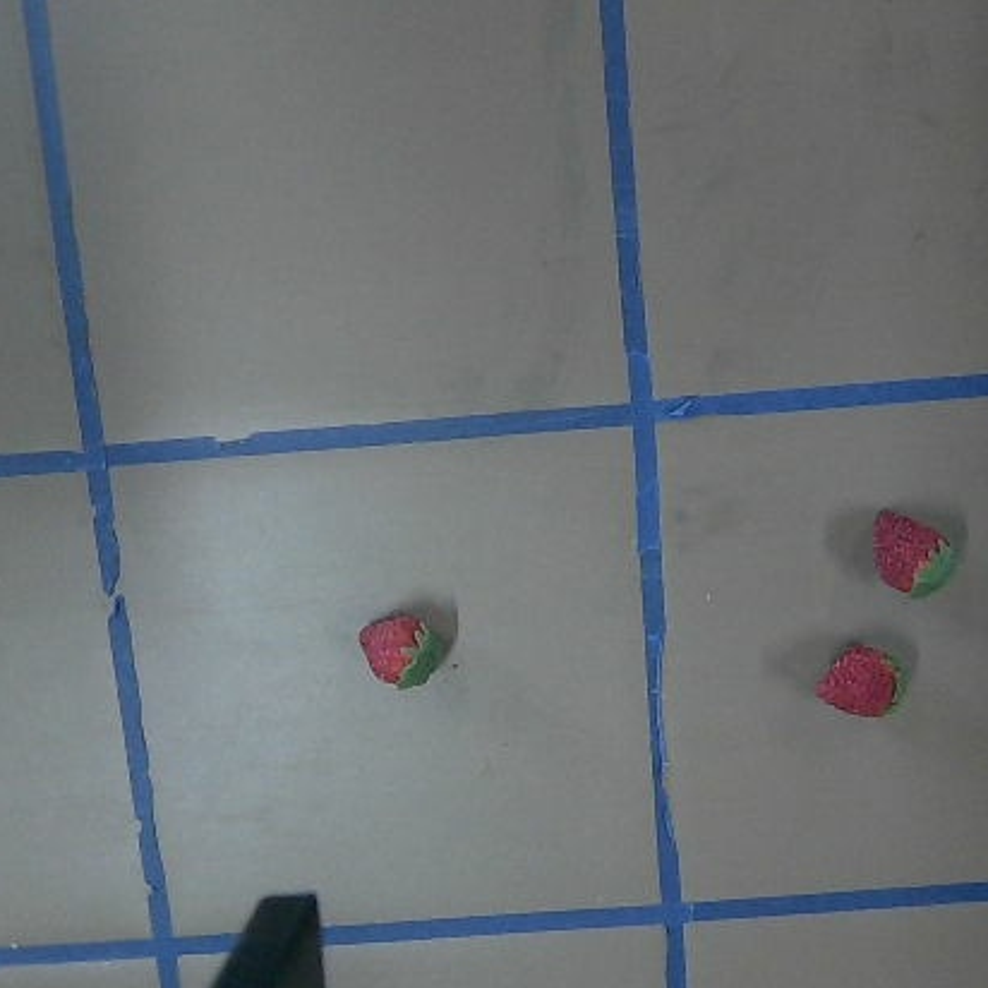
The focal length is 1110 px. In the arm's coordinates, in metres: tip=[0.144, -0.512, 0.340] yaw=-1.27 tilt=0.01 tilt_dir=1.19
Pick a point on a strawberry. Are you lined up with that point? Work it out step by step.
Strawberry: at (914, 557)
Going straight down, the gripper lands at: (609, 567)
Gap right in the image: about 0.128 m
Gap up in the image: about 0.006 m
Image right, in the arm's axes = (cos(yaw), sin(yaw)) = (cos(-1.27), sin(-1.27)) = (0.296, -0.955)
Image up, in the arm's axes = (-sin(yaw), cos(yaw)) = (0.955, 0.296)
Move = gap right * image right + gap up * image up = 0.128 * (0.296, -0.955) + 0.006 * (0.955, 0.296) = (0.044, -0.120) m
Goal = tip + move = (0.144, -0.512) + (0.044, -0.120) = (0.188, -0.632) m
Distance to move = sqrt(0.044^2 + (-0.120)^2) = 0.128 m
Lined up (within 0.02 m)? 0.128 >= 0.02, so no
